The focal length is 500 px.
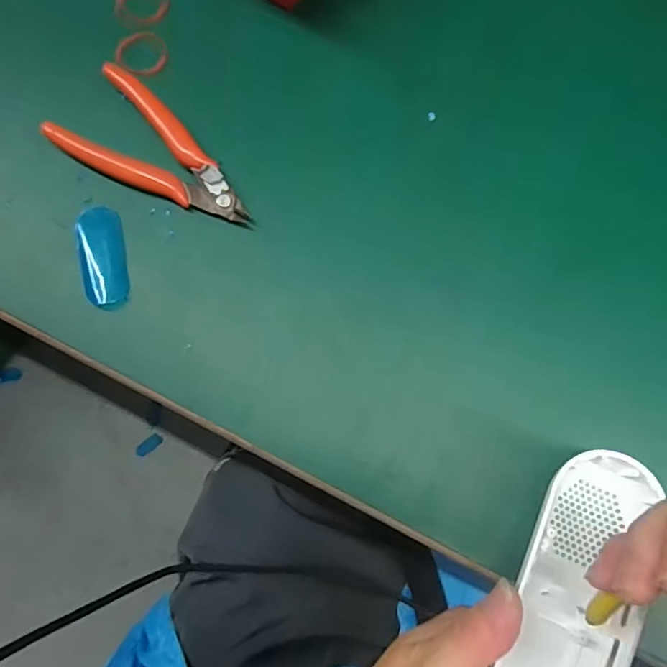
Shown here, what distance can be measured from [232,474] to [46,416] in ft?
2.607

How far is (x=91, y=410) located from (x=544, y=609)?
3.225ft

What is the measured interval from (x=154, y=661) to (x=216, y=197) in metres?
0.377

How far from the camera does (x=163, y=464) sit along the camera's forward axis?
3.323 feet

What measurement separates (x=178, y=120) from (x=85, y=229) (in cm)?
7.9

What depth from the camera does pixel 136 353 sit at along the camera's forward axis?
0.854ft

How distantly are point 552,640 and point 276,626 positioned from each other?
224 mm

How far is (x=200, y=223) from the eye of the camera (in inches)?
10.85

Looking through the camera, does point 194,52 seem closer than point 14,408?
Yes

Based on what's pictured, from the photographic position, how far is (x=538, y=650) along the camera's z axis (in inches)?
9.08

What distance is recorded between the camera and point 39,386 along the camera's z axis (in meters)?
1.044

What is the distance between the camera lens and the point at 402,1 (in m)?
0.304

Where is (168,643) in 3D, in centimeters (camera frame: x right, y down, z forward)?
(-13.5, 25.4, 41.0)

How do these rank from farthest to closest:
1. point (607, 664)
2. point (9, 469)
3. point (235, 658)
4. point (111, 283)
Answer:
point (9, 469) → point (235, 658) → point (111, 283) → point (607, 664)

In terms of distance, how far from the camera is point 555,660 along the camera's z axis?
0.752ft

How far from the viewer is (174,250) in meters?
0.274

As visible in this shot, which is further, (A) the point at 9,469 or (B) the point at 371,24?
(A) the point at 9,469

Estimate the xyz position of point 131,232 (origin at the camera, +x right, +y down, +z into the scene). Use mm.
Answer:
(-111, -55, 274)

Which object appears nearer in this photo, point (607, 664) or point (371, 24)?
point (607, 664)

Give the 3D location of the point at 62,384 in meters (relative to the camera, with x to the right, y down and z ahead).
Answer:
(-0.556, 0.104, 1.029)

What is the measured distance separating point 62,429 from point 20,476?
0.137 metres

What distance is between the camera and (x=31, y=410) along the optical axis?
1041 millimetres

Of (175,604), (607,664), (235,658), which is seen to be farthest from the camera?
(175,604)
